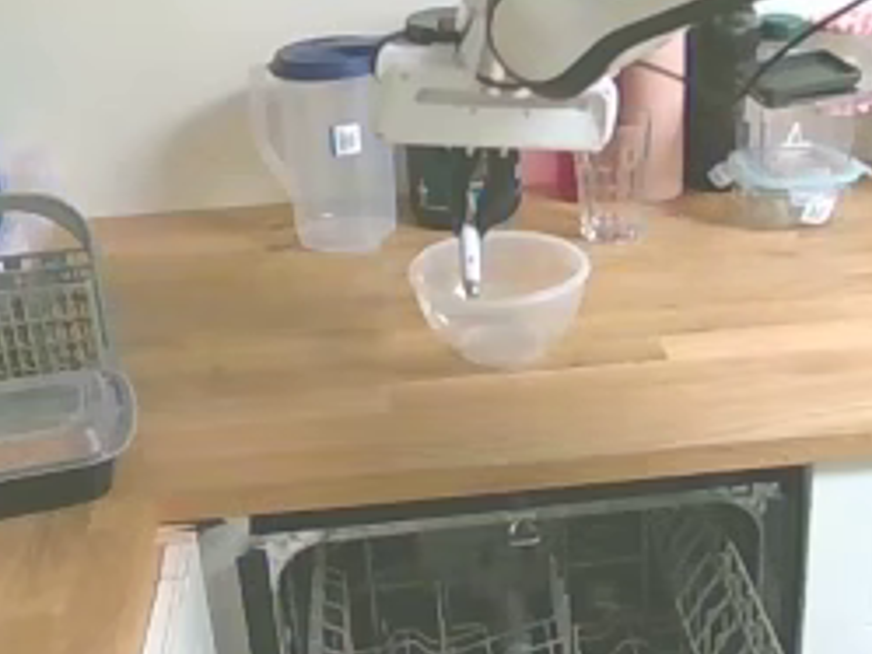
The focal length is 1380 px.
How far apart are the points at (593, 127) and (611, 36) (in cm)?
24.9
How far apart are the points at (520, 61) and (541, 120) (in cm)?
20.0
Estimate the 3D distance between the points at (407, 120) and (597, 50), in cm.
24.0
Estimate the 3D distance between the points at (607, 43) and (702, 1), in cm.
7.2
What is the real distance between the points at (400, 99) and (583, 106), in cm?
15.4
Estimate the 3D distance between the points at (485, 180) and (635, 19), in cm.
31.4
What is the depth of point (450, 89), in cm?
110.0
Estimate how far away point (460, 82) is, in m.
1.10
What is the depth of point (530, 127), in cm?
113.8
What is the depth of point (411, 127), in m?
1.12
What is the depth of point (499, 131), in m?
1.13
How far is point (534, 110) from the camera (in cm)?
112.9
